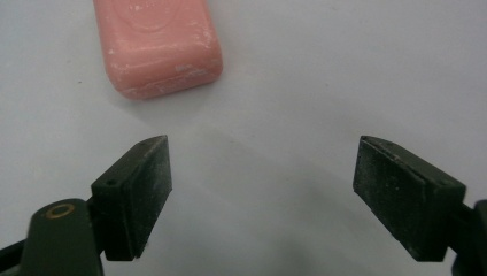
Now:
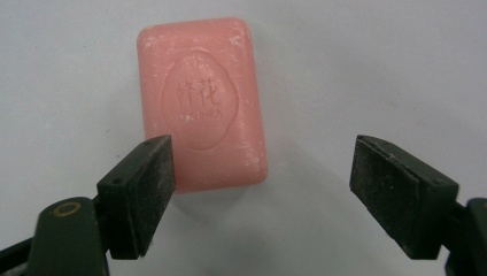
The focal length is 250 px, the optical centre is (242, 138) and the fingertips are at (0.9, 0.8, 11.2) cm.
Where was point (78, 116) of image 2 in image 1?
[40, 53]
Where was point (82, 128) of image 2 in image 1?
[44, 62]
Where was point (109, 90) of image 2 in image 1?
[69, 28]
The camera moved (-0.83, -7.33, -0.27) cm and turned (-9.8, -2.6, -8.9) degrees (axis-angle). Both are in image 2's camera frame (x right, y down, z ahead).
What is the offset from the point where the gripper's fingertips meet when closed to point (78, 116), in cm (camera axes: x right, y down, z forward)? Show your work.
In image 1: (40, 53)
Lens distortion: small
With the camera's turn undone = (40, 53) rotated by (9.8, 2.6, 8.9) degrees = (61, -26)
Disparity in y = -26 - 116 = -142 px
Pixels from centre = -26 - 138 = -164 px
Depth = (focal length × move down - pixels from centre × move ahead) / disparity = (250 × (-7.33) - (-164) × (-0.27)) / (-142) = (-1832.5 - 44.28) / (-142) = -1876.78 / (-142) = 13.2 cm
Right of the camera = (x - centre x) × depth / focal length = (78 - 242) × 13.2 / 250 = -8.7 cm
Down from the camera = (y - centre y) × depth / focal length = (116 - 138) × 13.2 / 250 = -1.2 cm
Offset = (right, down, depth) - fingertips = (-8.7, -1.2, 13.2) - (0.9, 0.8, 11.2) = (-9.6, -2.0, 2.0) cm
Between the fingers? no
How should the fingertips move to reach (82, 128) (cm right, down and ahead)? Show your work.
In image 1: (44, 62)
Lens distortion: small
With the camera's turn undone = (44, 62) rotated by (9.8, 2.6, 8.9) degrees = (65, -15)
Disparity in y = -15 - 128 = -143 px
Pixels from centre = -15 - 138 = -153 px
Depth = (focal length × move down - pixels from centre × move ahead) / disparity = (250 × (-7.33) - (-153) × (-0.27)) / (-143) = (-1832.5 - 41.31) / (-143) = -1873.81 / (-143) = 13.1 cm
Right of the camera = (x - centre x) × depth / focal length = (82 - 242) × 13.1 / 250 = -8.4 cm
Down from the camera = (y - centre y) × depth / focal length = (128 - 138) × 13.1 / 250 = -0.5 cm
Offset = (right, down, depth) - fingertips = (-8.4, -0.5, 13.1) - (0.9, 0.8, 11.2) = (-9.3, -1.3, 1.9) cm
Between the fingers? no
